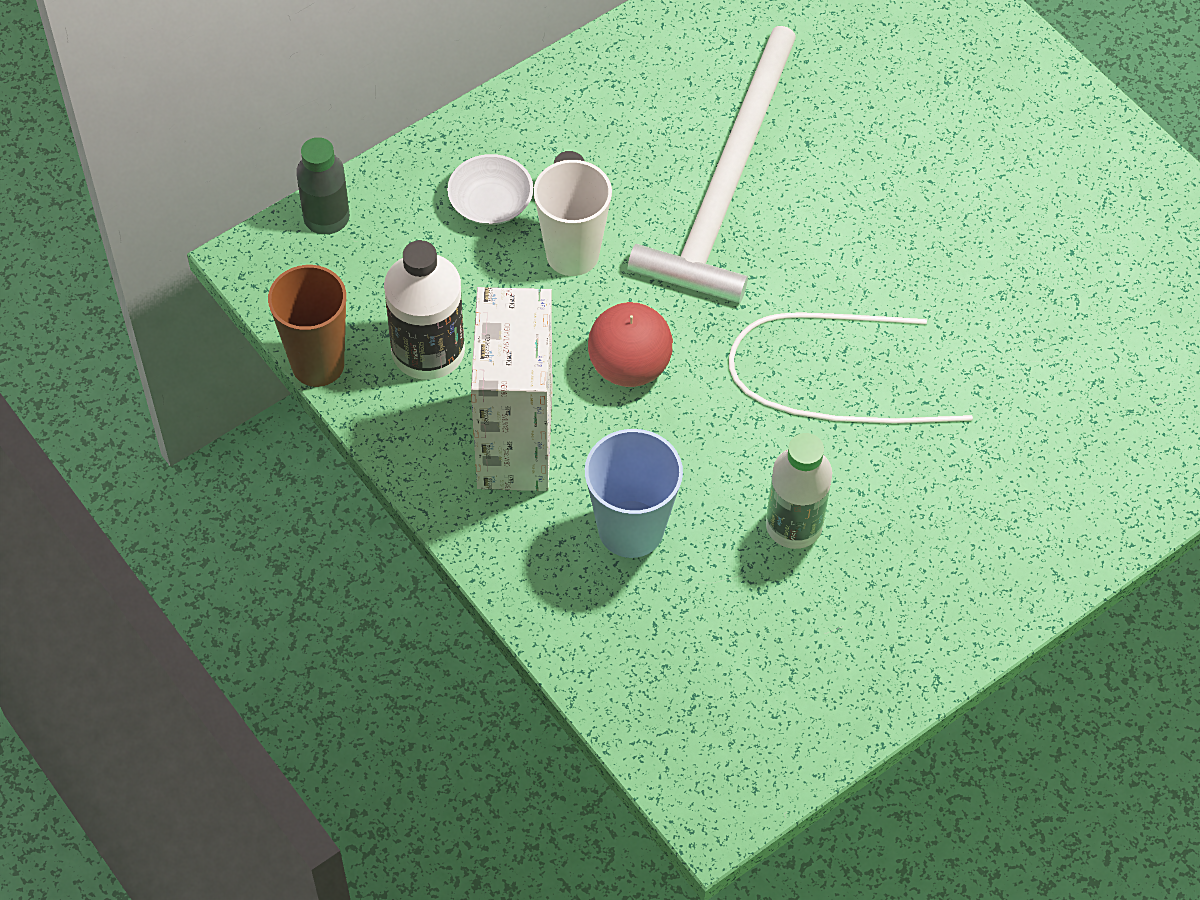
The distance from the camera to the cup @ column 632, row 485 is 2.21 metres.
In this image, the depth of the spot at pixel column 417, row 114 is roughly 2.77 metres.
The spot at pixel column 1, row 717 is more remote from the camera than the spot at pixel column 757, row 118 by 0.38 metres.
The real-world distance between the box @ column 512, row 388 and the cup @ column 632, row 485 is approximately 0.18 metres.
In camera coordinates, the box @ column 512, row 388 has a depth of 2.09 metres.
Along the camera's viewing axis, the spot at pixel column 409, row 287 is 2.20 metres out.
The bottle @ column 322, row 187 appears at a camera distance of 2.32 metres.
distance from the bottle @ column 322, row 187 to the spot at pixel column 426, row 250 is roughly 0.18 metres
